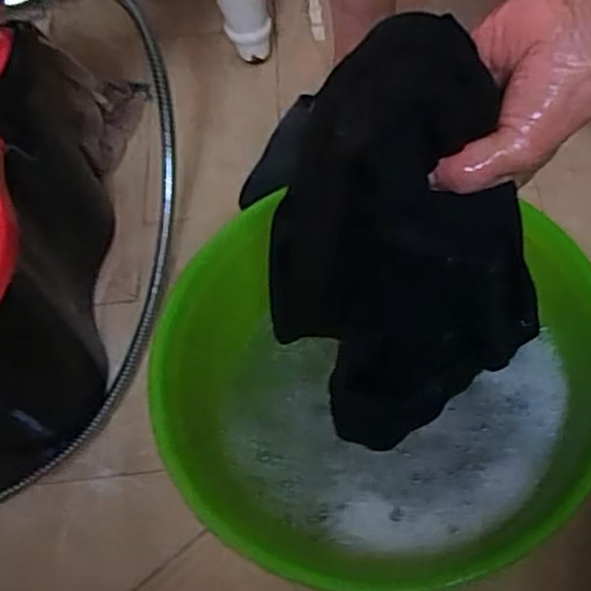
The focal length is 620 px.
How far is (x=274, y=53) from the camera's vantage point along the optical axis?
2.864 ft

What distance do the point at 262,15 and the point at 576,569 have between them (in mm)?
712

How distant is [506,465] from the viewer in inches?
18.94

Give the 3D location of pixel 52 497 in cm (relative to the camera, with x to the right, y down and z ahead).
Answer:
(-21.5, 19.4, 60.7)

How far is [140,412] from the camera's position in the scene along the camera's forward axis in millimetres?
642

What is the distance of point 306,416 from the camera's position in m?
0.553

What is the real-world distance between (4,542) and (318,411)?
30.5 centimetres

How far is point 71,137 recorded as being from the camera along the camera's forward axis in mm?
738

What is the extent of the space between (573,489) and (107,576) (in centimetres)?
41.4

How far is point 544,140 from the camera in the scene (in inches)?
12.23

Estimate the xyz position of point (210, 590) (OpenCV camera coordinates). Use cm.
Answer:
(-7.1, 26.8, 54.8)

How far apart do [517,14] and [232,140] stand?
21.47 inches

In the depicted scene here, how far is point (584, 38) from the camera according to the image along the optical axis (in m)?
0.291

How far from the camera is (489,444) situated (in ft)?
1.626

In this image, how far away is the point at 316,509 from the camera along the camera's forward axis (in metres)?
0.500

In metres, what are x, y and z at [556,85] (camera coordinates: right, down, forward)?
(0.130, -0.100, 0.301)
